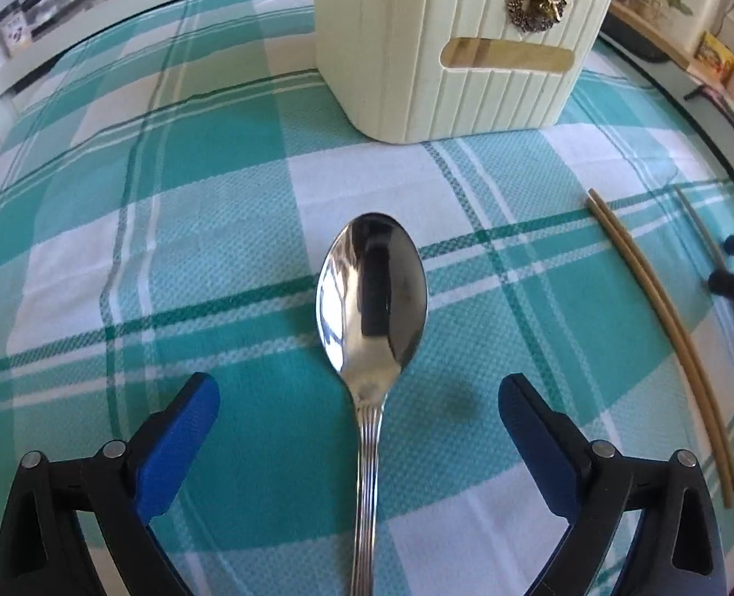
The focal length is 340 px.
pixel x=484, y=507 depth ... 4 inches
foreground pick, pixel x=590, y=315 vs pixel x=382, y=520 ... pixel x=382, y=520
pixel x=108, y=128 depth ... 7 inches
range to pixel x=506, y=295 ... 5 inches
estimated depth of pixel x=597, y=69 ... 11 inches
